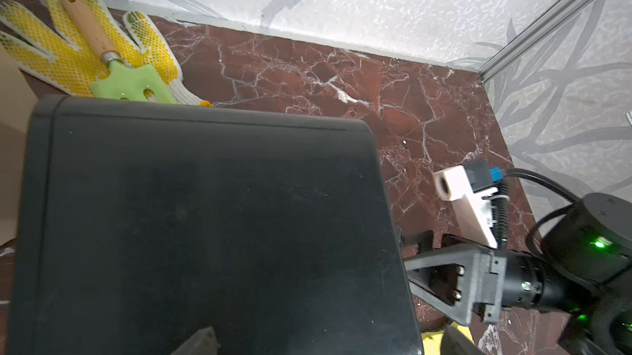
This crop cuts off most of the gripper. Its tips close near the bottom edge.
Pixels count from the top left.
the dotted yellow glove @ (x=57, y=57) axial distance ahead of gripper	25.1 centimeters
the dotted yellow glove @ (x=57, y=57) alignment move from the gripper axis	Left 29.9 centimeters, up 9.8 centimeters
